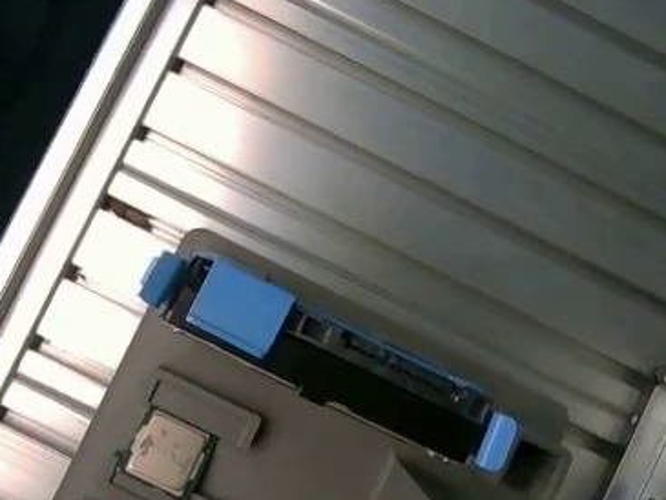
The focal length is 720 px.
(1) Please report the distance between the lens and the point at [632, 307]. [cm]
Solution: The depth at the point at [632, 307] is 38.2 cm.
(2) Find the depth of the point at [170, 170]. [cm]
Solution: In camera coordinates, the point at [170, 170] has a depth of 36.9 cm.
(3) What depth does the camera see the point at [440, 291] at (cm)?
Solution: The photo places the point at [440, 291] at a depth of 37.6 cm.
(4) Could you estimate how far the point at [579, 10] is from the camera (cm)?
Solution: Measured from the camera, the point at [579, 10] is 39.0 cm away.
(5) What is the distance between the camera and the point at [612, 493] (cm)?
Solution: From the viewpoint of this photo, the point at [612, 493] is 36.5 cm away.
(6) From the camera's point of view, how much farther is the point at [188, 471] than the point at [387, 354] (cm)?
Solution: Along the optical axis, the point at [188, 471] lies beyond the point at [387, 354] by 12.5 cm.
